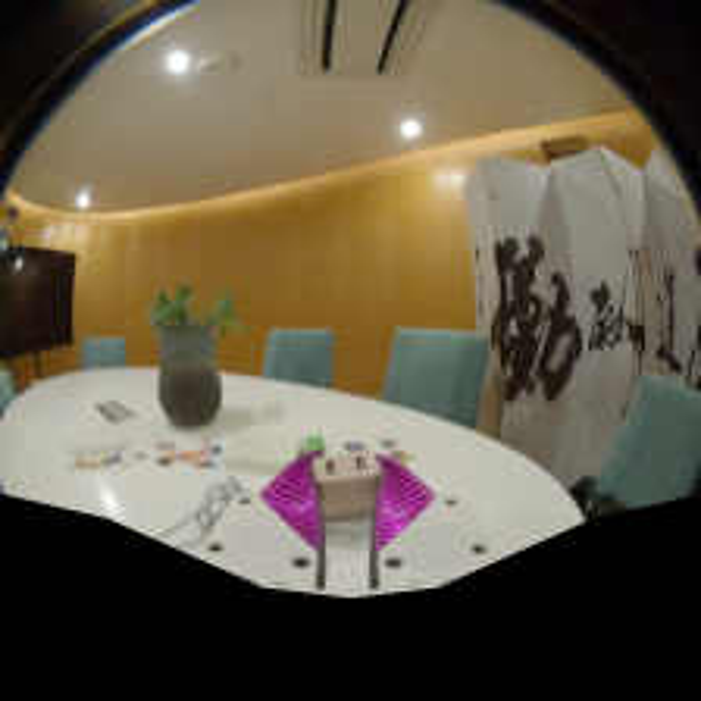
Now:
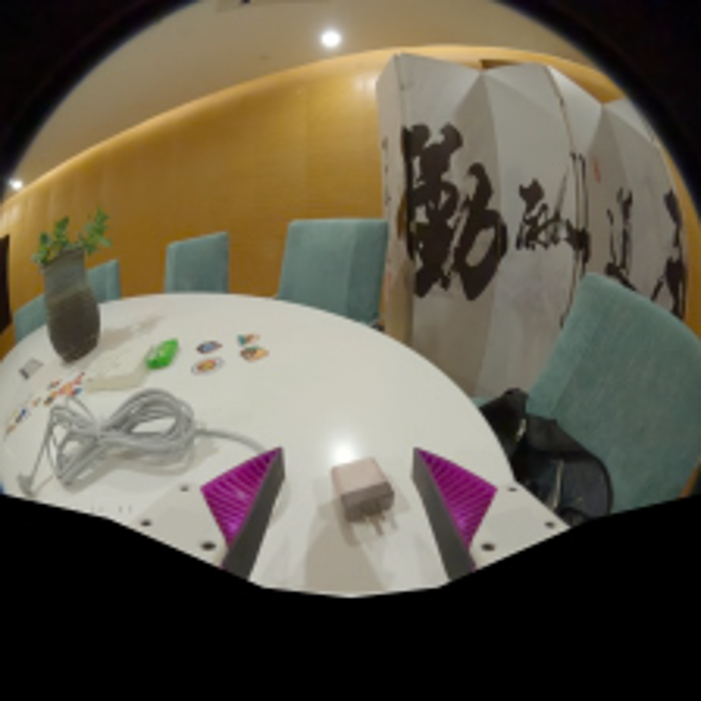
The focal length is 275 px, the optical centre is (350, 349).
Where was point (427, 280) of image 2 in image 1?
[515, 386]
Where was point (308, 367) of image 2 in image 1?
[451, 470]
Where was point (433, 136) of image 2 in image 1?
[521, 249]
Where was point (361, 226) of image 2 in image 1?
[464, 341]
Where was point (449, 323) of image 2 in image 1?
[531, 425]
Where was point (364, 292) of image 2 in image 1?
[466, 400]
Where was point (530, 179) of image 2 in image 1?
[599, 282]
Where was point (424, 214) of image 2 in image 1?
[515, 326]
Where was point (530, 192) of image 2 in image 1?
[599, 295]
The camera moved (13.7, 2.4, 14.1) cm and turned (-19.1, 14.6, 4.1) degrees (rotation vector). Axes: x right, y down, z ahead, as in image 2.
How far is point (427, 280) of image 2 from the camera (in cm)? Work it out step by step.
In image 1: (515, 386)
Lens distortion: too large to triangulate
Depth by eye ≈ 108.3 cm
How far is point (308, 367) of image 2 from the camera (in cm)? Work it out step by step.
In image 1: (451, 470)
Lens distortion: too large to triangulate
Depth by eye ≈ 40.8 cm
